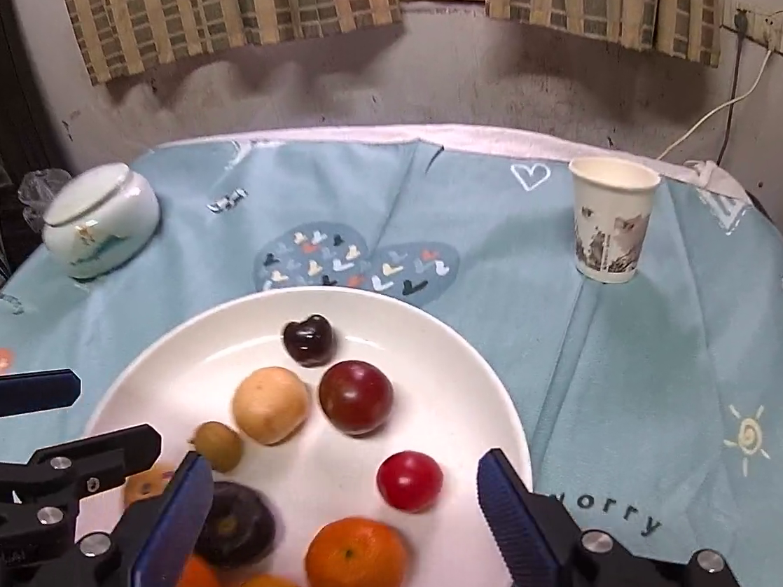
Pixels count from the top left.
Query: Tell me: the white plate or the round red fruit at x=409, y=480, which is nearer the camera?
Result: The round red fruit.
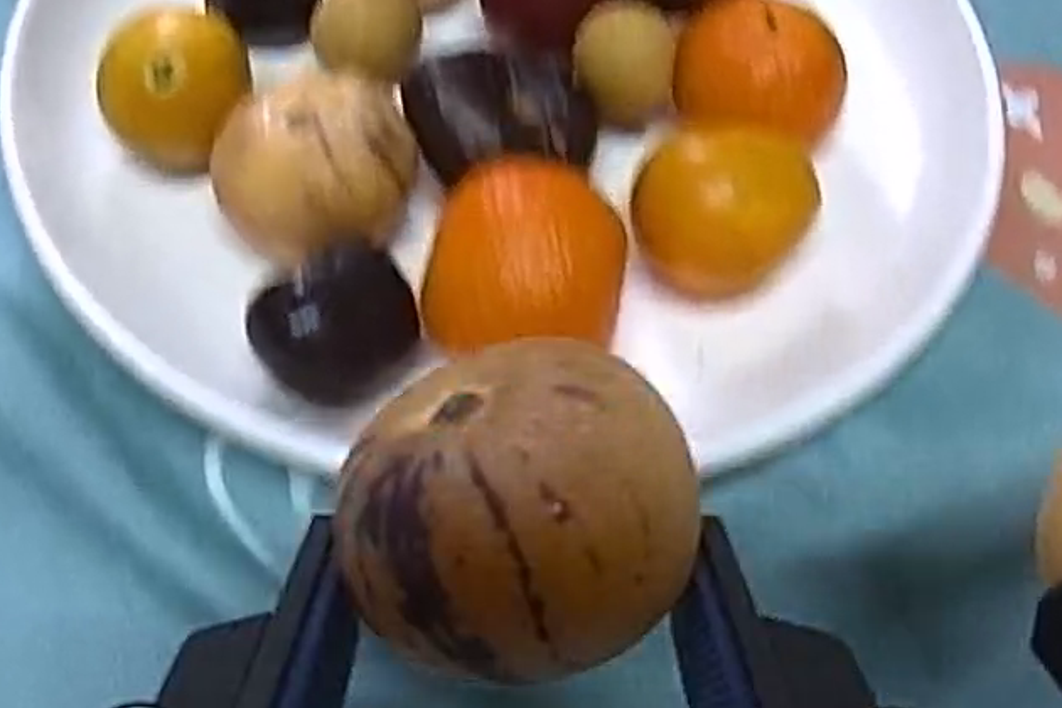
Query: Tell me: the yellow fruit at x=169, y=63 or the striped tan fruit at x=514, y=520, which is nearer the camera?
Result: The striped tan fruit.
